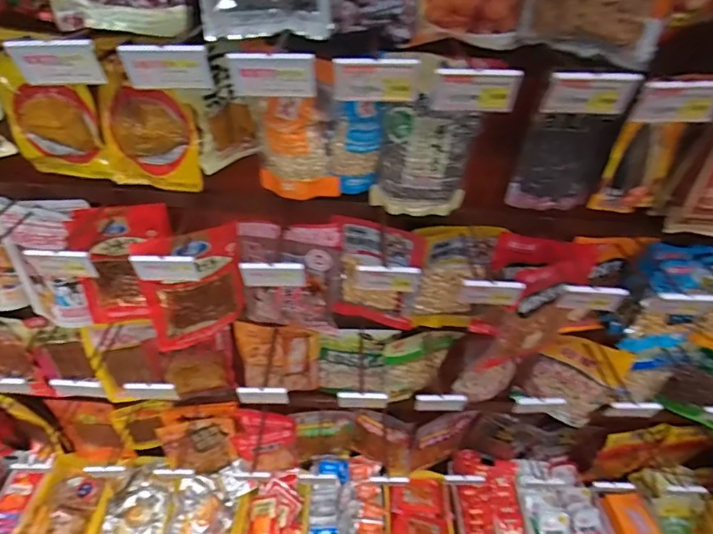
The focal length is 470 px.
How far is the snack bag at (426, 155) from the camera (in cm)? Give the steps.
Edge pixels: (425, 95), (395, 215)
Actual size ~ 19.2 cm
Size in pixels = sqrt((425 - 395)**2 + (215 - 95)**2) = 124 px
Depth = focal length * actual size / size in pixels = 470 * 19.2 / 124 = 72.8 cm
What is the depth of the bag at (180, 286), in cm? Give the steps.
Edge pixels: (163, 237), (187, 348)
Actual size ~ 19.4 cm
Size in pixels = sqrt((187 - 163)**2 + (348 - 237)**2) = 114 px
Depth = focal length * actual size / size in pixels = 470 * 19.4 / 114 = 80.0 cm
